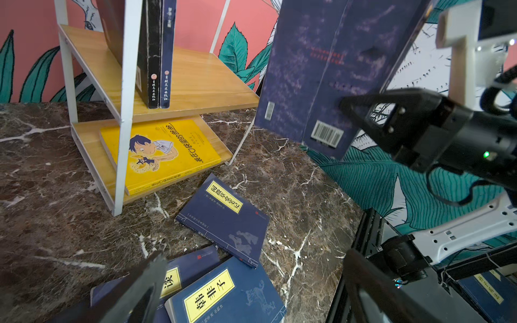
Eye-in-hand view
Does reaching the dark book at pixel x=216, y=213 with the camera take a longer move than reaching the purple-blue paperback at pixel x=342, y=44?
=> yes
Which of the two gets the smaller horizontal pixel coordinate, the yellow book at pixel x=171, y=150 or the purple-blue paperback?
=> the yellow book
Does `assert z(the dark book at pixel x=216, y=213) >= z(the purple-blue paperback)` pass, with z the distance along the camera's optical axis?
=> yes
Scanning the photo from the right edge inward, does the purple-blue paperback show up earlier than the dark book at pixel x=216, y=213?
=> yes
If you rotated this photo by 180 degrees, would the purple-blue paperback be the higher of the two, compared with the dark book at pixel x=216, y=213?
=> no
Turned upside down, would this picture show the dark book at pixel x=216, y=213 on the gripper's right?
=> yes
